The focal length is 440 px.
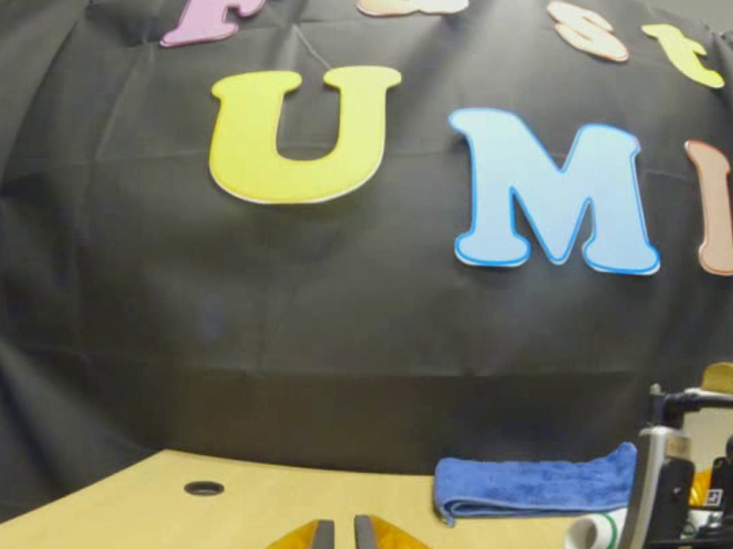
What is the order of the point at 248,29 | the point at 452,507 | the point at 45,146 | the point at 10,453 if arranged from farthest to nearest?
the point at 248,29 → the point at 45,146 → the point at 10,453 → the point at 452,507

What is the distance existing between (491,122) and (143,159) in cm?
63.2

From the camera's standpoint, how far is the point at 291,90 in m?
0.748

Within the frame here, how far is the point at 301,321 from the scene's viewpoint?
2.175 feet

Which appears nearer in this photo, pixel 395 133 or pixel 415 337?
pixel 415 337

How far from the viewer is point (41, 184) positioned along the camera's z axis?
652 millimetres

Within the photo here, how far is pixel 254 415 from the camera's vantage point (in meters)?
0.659

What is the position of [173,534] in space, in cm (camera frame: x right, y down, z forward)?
(-21.3, 32.3, 36.4)

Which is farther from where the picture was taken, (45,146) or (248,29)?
(248,29)

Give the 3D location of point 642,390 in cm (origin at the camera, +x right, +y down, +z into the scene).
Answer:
(49.9, 21.2, 63.7)

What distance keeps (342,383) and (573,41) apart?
0.988m

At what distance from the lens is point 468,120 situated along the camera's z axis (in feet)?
2.398

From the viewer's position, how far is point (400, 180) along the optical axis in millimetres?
709

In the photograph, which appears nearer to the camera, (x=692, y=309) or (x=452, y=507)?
(x=452, y=507)

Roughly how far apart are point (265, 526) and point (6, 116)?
1011mm

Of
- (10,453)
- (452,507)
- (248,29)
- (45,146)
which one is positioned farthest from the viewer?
(248,29)

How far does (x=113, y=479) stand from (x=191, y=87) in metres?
0.815

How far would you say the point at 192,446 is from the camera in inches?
26.20

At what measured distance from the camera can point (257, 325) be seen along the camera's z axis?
660 mm

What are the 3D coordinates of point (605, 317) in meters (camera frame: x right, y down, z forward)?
(0.409, 0.068, 0.659)

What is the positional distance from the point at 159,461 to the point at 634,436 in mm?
848

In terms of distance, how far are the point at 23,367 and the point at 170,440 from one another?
0.327m

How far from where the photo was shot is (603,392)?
640 millimetres
